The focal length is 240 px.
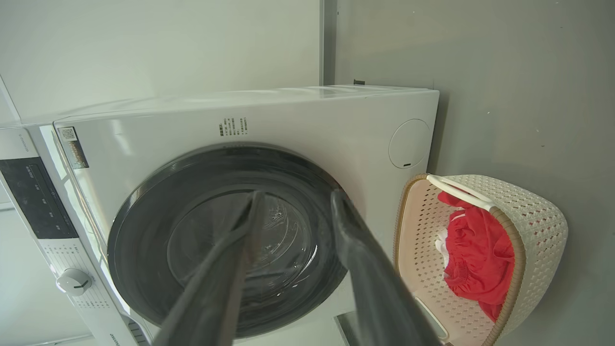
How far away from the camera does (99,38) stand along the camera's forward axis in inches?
30.06

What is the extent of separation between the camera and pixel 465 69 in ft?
1.517

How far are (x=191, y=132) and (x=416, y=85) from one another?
0.541m

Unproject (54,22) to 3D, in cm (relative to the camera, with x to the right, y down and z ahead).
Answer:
(-83.9, -55.7, 71.1)

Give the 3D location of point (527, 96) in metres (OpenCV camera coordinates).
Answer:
(0.350, -0.151, 0.361)

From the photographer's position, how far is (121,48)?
791 millimetres

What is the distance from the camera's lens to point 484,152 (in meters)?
0.450

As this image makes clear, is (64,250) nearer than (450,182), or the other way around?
(450,182)

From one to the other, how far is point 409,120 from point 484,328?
415 millimetres

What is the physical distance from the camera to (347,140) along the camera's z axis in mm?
457

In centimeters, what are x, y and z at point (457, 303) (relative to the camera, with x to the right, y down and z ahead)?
(30.5, 23.0, 47.4)

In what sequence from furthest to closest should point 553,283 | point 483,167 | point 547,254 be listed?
point 483,167 > point 553,283 > point 547,254

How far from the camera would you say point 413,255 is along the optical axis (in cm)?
53.0

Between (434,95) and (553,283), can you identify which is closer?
(553,283)

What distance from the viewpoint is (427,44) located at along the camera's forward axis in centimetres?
54.4

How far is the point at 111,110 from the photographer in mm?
392

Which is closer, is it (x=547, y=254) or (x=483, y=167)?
(x=547, y=254)

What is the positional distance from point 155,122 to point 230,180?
145 millimetres

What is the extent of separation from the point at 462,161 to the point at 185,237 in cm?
59.5

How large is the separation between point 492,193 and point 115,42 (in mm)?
1153

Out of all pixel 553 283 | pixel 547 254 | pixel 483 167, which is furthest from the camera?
pixel 483 167

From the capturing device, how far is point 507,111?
0.397m

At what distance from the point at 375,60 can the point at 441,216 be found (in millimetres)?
549
